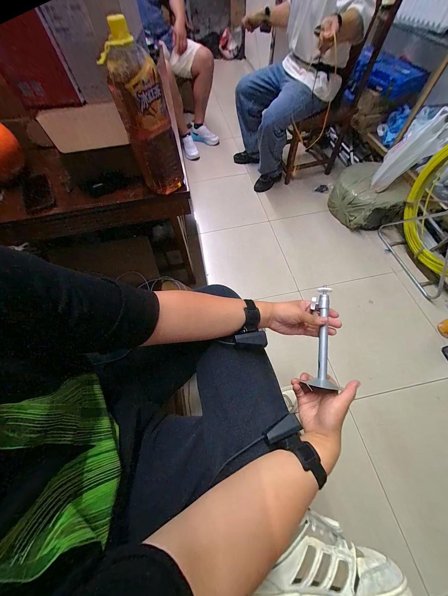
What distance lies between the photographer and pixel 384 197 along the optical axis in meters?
1.306

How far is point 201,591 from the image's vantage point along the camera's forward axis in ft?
0.745

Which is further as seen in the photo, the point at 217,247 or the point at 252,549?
the point at 217,247

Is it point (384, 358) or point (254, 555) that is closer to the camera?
point (254, 555)

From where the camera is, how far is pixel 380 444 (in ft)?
3.002

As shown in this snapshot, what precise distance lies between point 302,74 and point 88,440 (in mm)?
1950

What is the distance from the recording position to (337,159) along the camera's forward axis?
5.827 ft

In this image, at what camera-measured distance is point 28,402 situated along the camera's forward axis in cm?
22.2

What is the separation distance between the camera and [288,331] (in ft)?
1.562

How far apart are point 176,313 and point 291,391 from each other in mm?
815

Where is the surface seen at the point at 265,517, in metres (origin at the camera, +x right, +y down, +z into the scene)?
(0.054, 0.284, 0.275)

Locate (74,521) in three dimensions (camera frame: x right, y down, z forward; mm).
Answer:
(-167, 250, 236)

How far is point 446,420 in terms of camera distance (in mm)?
970

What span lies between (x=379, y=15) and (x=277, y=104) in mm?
781

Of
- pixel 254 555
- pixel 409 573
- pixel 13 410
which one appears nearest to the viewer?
pixel 13 410

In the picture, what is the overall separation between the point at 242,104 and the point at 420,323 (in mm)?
1832

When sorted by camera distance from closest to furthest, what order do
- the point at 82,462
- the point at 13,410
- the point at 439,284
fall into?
1. the point at 13,410
2. the point at 82,462
3. the point at 439,284

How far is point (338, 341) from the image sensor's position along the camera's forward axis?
1103 millimetres

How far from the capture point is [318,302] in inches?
18.16

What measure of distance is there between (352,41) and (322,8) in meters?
0.206

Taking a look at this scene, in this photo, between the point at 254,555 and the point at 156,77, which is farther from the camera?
the point at 156,77

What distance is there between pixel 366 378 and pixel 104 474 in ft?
3.743

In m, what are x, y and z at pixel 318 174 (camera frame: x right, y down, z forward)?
(0.814, -1.058, 1.816)
